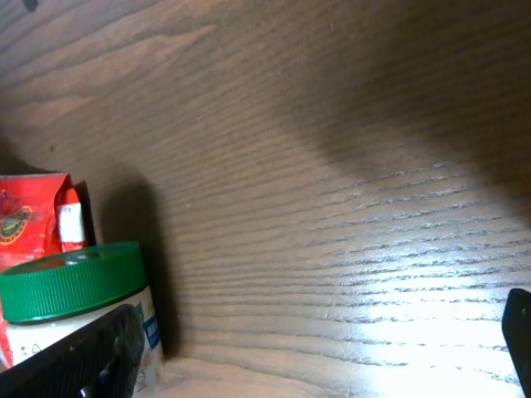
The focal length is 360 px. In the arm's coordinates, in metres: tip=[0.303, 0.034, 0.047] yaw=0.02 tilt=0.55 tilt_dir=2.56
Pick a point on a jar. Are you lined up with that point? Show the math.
Jar: pixel (66, 287)
Where the gripper would land: (380, 264)
Offset right in the picture ≈ -0.135 m
Offset up in the picture ≈ -0.016 m
Picture right, in the arm's axes = (cos(yaw), sin(yaw)) = (cos(0.02), sin(0.02)) = (1.000, 0.020)
Picture up, in the arm's axes = (-sin(yaw), cos(yaw)) = (-0.020, 1.000)
Move = offset right · picture right + offset up · picture up = -0.135 · (1.000, 0.020) + (-0.016) · (-0.020, 1.000) = (-0.135, -0.019) m
Target = tip + move = (0.303, 0.034) + (-0.135, -0.019) = (0.168, 0.015) m
Length of the move = √((-0.135)² + (-0.019)²) = 0.136 m
Lined up (within 0.02 m)? 0.136 ≥ 0.02, so no
